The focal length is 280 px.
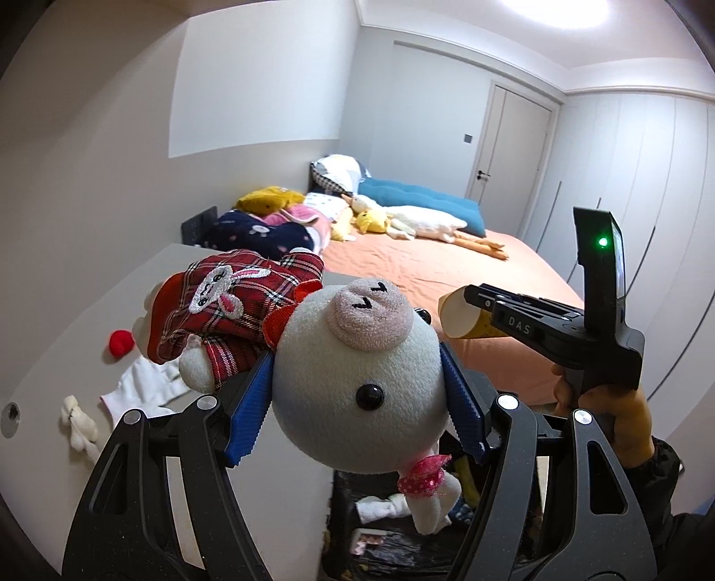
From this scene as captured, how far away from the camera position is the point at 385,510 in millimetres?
374

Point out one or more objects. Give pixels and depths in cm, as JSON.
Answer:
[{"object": "red tartan cap", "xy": [250, 305], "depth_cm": 12.2}]

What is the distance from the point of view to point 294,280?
0.141 meters

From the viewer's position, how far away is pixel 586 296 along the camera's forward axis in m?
0.128

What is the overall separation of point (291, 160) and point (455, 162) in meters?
2.150

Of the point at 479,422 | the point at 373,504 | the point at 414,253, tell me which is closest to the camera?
the point at 479,422

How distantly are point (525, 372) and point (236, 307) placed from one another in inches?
50.33

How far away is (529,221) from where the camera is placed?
9.684ft

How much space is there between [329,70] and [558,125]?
8.999 feet

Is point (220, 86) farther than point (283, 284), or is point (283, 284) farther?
point (220, 86)

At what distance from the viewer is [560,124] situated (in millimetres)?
2238

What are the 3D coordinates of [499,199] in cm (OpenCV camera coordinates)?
(168.9, -103.5, 293.0)

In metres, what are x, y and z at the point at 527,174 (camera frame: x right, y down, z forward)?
(2.056, -1.340, 2.730)

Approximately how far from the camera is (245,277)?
0.131 meters

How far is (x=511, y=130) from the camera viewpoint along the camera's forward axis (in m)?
2.506

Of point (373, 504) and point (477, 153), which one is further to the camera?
point (477, 153)

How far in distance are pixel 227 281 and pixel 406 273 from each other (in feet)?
3.875

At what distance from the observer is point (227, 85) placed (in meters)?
0.583
